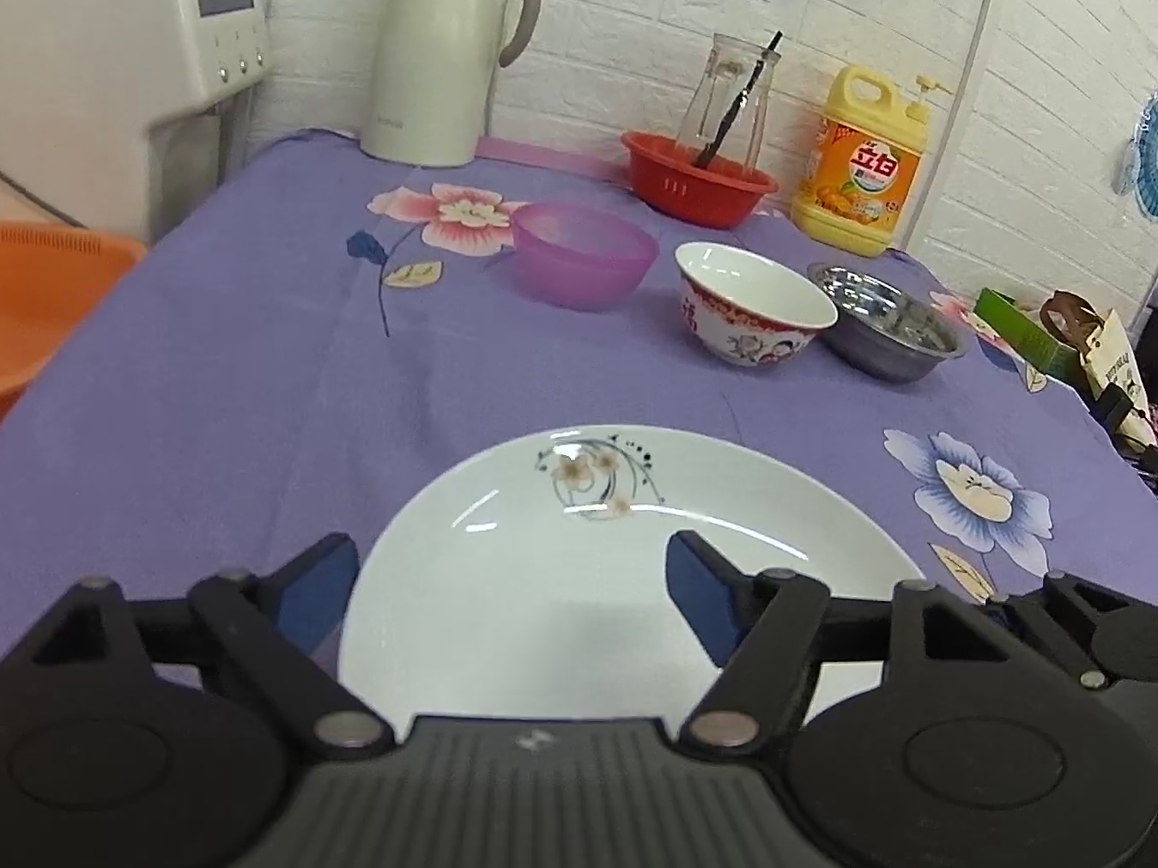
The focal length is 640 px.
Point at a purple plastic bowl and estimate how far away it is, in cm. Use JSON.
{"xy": [585, 259], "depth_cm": 37.6}
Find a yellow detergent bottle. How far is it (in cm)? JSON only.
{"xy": [870, 143], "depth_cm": 66.8}
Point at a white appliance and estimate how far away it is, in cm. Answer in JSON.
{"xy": [79, 39], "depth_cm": 40.7}
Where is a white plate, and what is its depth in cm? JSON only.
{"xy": [512, 593], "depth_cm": 18.0}
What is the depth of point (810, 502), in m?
0.197
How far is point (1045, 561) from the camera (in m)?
0.287
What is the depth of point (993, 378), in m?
0.504
